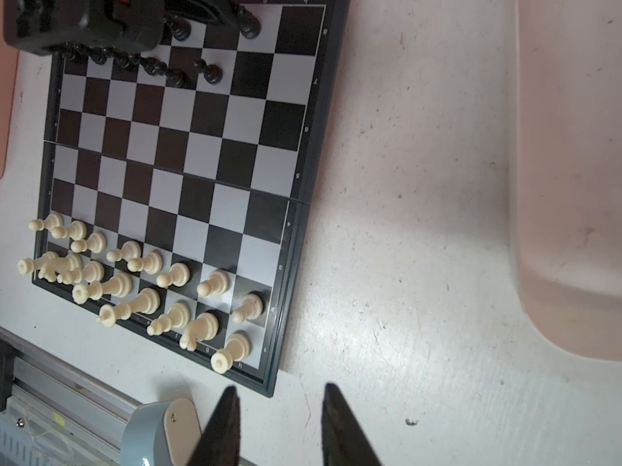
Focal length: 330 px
Suppose the black chessman at (210, 71) gets flicked horizontally so it leaves the picture as soon as possible. Does it go right or left?
=> left
Suppose two copies of the black chessman at (210, 71) slid sideways at the same speed in opposite directions. Which way, right or left, is the one that exits the photo first going?
=> left
